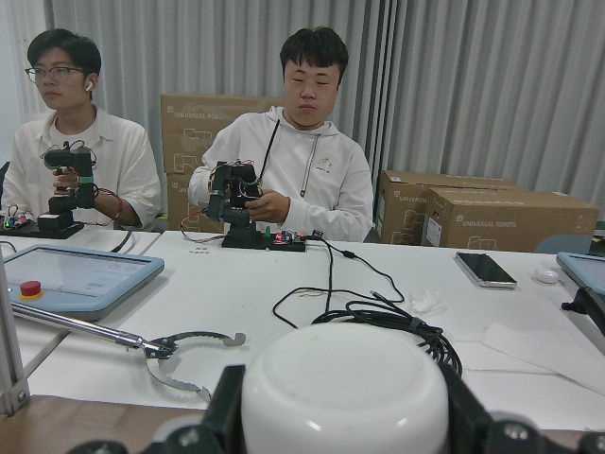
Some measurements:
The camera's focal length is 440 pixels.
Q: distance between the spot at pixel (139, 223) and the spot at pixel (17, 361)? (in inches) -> Around 40.7in
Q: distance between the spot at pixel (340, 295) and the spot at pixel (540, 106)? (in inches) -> Around 119.7in
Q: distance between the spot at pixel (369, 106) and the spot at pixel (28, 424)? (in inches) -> Around 119.7in
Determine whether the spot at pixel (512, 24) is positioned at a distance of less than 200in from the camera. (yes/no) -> Yes
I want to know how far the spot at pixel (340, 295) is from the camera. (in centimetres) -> Around 84.3cm
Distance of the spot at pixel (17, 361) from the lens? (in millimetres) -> Around 411mm
